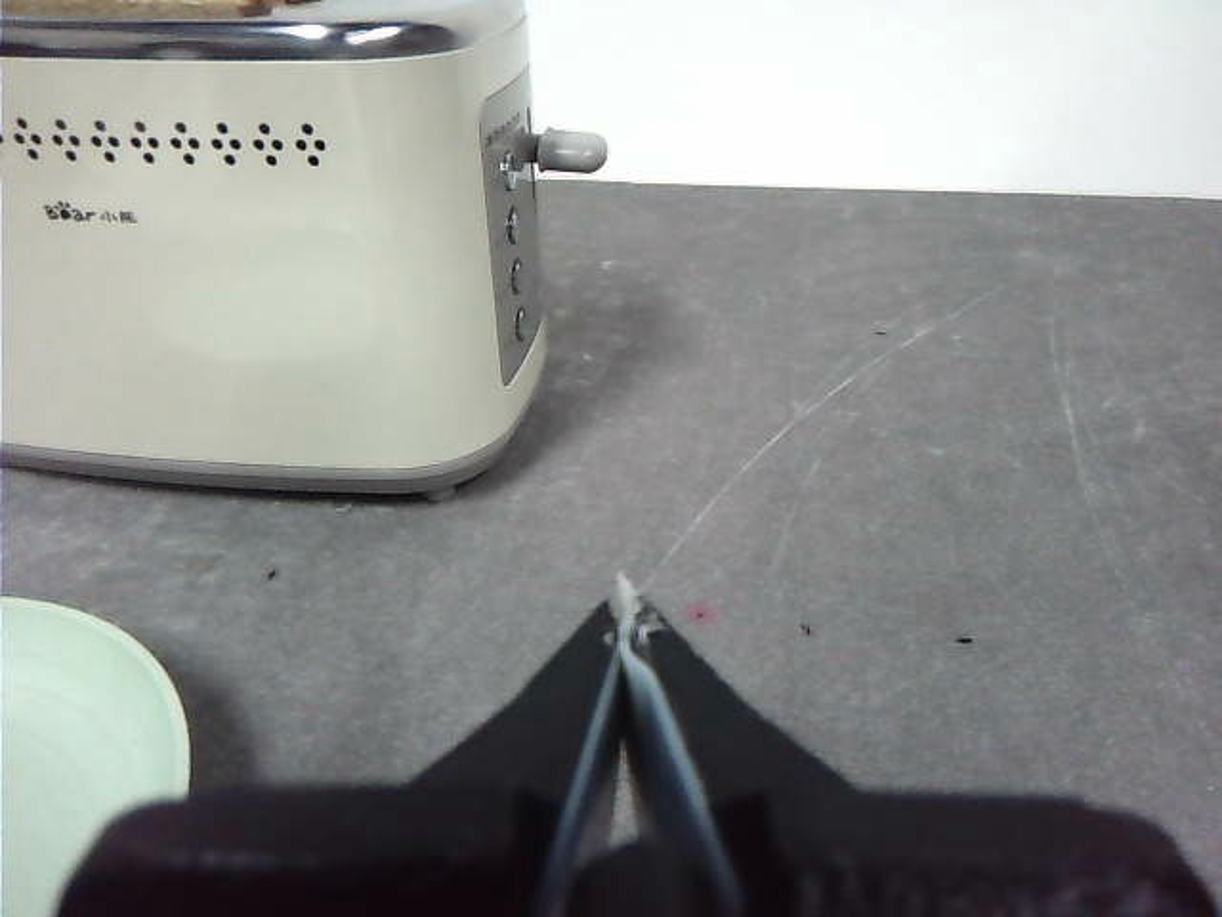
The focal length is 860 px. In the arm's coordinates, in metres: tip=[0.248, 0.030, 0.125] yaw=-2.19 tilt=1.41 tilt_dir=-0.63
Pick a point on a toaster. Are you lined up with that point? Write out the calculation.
Toaster: at (268, 249)
Spot straight below the gripper: below the image
Gap right in the image ≈ -0.119 m
Gap up in the image ≈ 0.182 m
Image right, in the arm's axes = (cos(yaw), sin(yaw)) = (cos(-2.19), sin(-2.19)) = (-0.580, -0.814)
Image up, in the arm's axes = (-sin(yaw), cos(yaw)) = (0.814, -0.580)
Move = gap right × image right + gap up × image up = -0.119 × (-0.580, -0.814) + 0.182 × (0.814, -0.580) = (0.217, -0.009) m
Goal = tip + move = (0.248, 0.030) + (0.217, -0.009) = (0.465, 0.021) m
Distance to move = √(0.217² + (-0.009)²) = 0.217 m
Lined up (within 0.02 m)? 0.217 ≥ 0.02, so no
